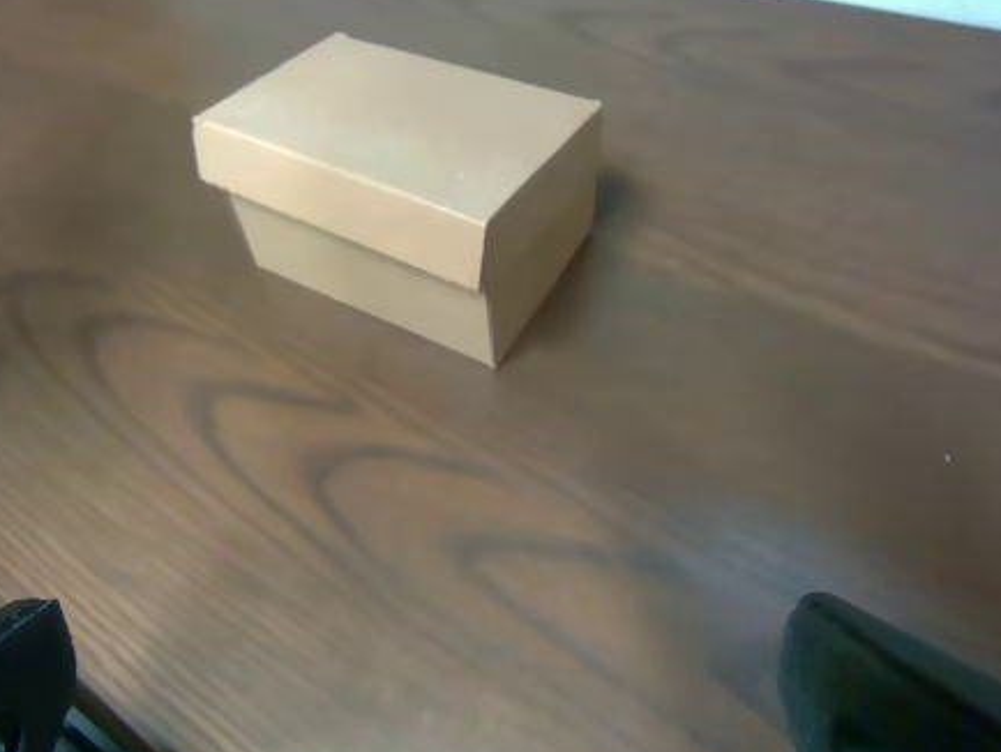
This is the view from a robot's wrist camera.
<question>How long do you think the box is? Roughly is fine. Reply in plain English.</question>
<answer>Measured along its longest side, the box is about 24 centimetres.</answer>
<question>30 centimetres of clearance, enough for the box? (yes/no)</question>
<answer>Yes.</answer>
